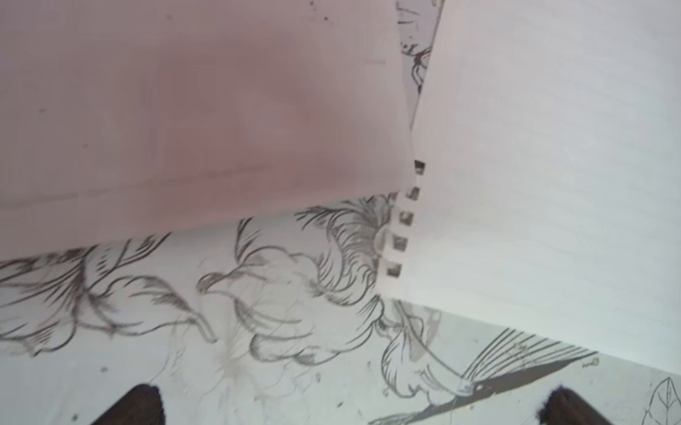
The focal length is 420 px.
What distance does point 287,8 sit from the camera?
142 mm

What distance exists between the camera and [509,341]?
180 millimetres

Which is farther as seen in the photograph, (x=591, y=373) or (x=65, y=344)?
(x=591, y=373)

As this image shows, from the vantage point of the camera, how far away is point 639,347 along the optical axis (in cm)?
20.0

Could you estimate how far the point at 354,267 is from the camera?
15.8cm

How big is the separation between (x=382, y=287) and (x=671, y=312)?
0.155 metres

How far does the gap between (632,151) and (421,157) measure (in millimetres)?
110

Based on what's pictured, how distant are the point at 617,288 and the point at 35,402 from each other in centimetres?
23.0

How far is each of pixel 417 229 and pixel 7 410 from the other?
141mm

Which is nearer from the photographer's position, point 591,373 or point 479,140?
point 479,140

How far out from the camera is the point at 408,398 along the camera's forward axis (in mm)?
169

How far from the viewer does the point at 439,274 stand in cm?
16.8

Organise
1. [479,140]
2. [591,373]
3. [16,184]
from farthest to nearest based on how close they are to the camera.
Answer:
[591,373], [479,140], [16,184]

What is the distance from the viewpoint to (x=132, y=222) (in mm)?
137

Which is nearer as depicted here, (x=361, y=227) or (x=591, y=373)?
(x=361, y=227)

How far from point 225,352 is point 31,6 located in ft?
0.385

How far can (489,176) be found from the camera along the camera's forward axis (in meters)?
0.171

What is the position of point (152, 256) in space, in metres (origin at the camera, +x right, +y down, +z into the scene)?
(-0.061, 0.013, 0.140)

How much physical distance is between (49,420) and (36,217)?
0.058m

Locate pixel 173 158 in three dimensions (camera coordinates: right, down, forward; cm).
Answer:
(-5.4, -1.7, 13.8)

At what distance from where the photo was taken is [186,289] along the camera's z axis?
5.64 inches

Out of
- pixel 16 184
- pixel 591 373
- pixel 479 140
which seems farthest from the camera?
pixel 591 373

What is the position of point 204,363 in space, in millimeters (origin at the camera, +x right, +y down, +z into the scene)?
(-46, 47, 147)
